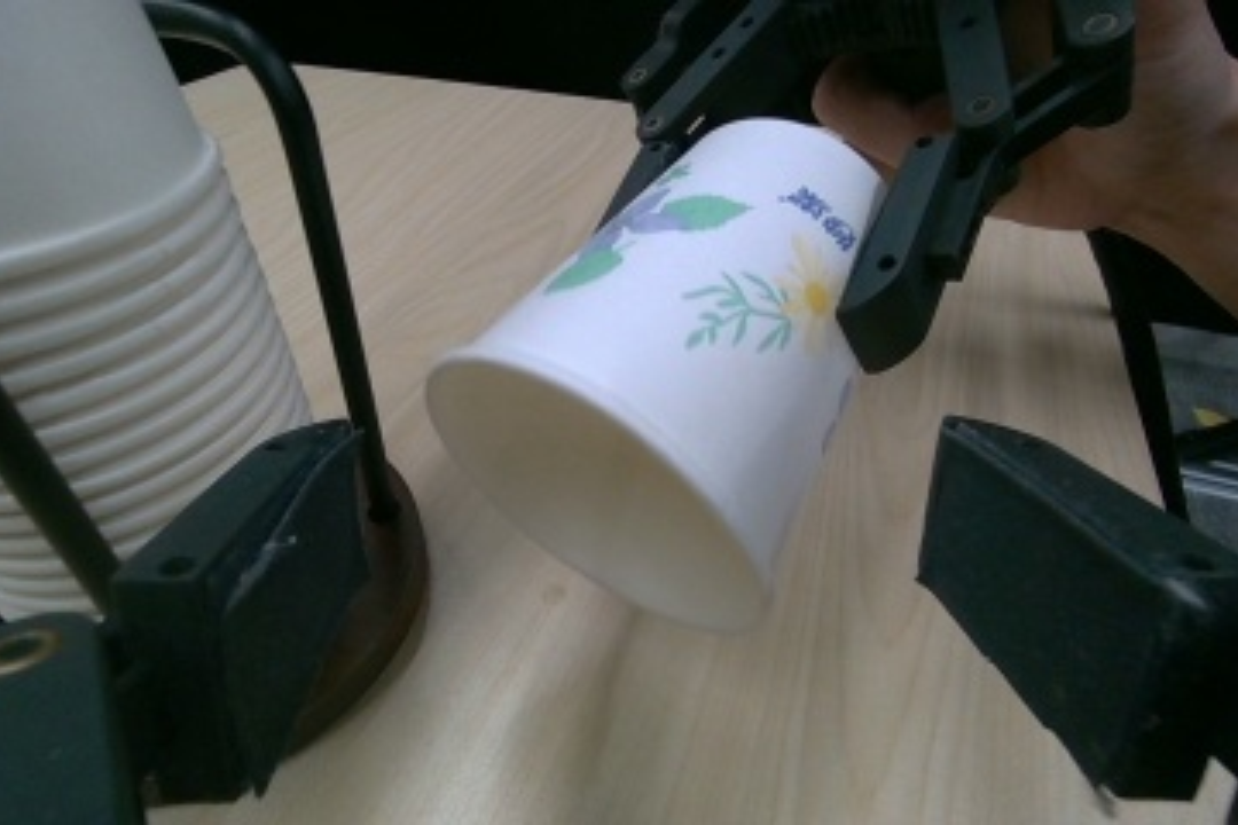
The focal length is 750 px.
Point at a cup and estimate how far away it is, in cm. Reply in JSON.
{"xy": [634, 407], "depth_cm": 10.2}
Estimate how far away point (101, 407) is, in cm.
11.6
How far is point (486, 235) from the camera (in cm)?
35.6
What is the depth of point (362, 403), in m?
0.172
